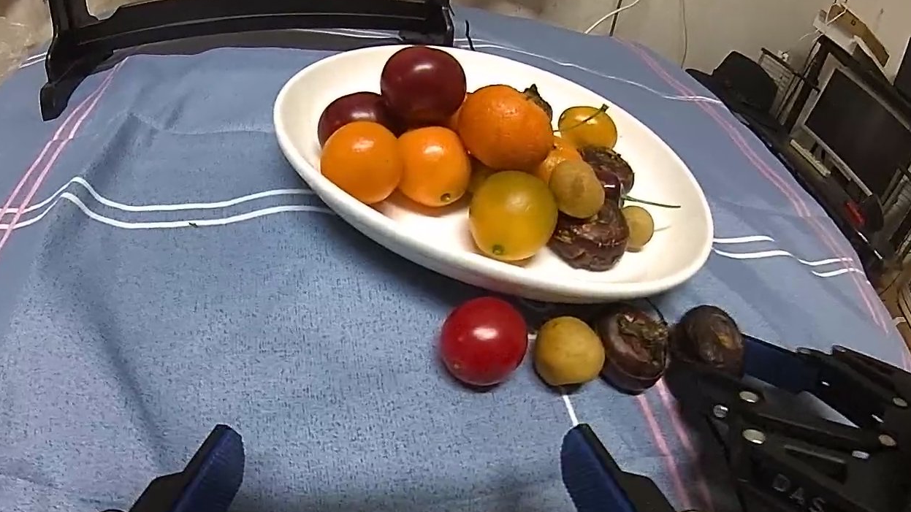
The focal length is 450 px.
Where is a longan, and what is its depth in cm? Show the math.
Position in the image: (568, 350)
Endpoints: (568, 315), (568, 388)
Size in the image = 388 − 315 = 73 px
Real size ≈ 2.7 cm
Distance from the camera = focal length × real size / size in the image = 450 × 2.7 / 73 = 16.6 cm
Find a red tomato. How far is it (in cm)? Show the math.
Position in the image: (483, 339)
Endpoints: (449, 374), (516, 307)
Size in the image = √((516 − 449)² + (374 − 307)²) = 95 px
Real size ≈ 3.3 cm
Distance from the camera = focal length × real size / size in the image = 450 × 3.3 / 95 = 15.6 cm
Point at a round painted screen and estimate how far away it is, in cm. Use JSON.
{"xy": [253, 1], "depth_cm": 30.5}
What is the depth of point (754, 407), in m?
0.121
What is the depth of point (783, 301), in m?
0.230
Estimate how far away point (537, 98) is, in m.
0.281
